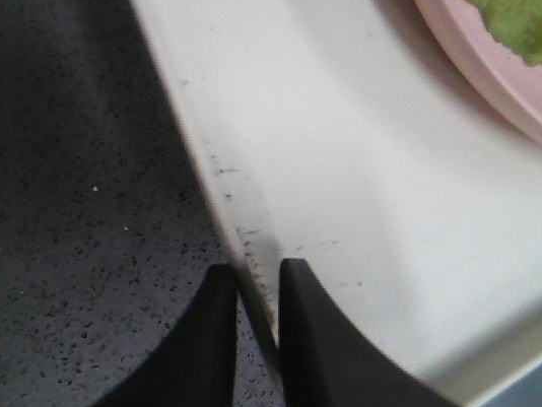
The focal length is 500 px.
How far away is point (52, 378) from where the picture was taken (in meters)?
0.200

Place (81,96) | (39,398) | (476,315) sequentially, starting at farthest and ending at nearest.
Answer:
(81,96), (39,398), (476,315)

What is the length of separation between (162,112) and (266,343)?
0.138 metres

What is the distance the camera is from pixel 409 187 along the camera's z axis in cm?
15.1

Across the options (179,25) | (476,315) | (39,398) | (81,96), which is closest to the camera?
(179,25)

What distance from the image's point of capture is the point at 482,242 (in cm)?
15.9

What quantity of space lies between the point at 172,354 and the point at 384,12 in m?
0.122

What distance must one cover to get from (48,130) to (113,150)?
2.8 centimetres

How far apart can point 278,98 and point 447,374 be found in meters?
0.093

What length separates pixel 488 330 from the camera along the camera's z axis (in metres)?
0.156

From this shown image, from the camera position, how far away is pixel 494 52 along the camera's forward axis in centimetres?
16.3

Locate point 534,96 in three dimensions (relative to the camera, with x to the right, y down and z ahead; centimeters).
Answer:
(8.6, -3.5, 16.6)

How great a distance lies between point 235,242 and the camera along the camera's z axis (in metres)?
0.131

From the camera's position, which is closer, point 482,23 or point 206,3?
point 206,3

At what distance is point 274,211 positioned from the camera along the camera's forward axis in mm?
135

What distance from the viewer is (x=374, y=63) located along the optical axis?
151 millimetres

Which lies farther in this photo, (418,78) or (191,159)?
(191,159)

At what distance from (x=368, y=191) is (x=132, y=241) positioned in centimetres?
11.6

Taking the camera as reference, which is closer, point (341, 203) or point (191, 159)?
point (341, 203)

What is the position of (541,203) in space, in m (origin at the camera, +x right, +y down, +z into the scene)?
(0.089, 0.000, 0.169)

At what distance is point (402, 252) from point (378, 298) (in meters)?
0.015

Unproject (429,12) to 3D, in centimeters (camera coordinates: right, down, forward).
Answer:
(4.7, -5.7, 14.8)

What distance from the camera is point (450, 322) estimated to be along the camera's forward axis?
15.1cm
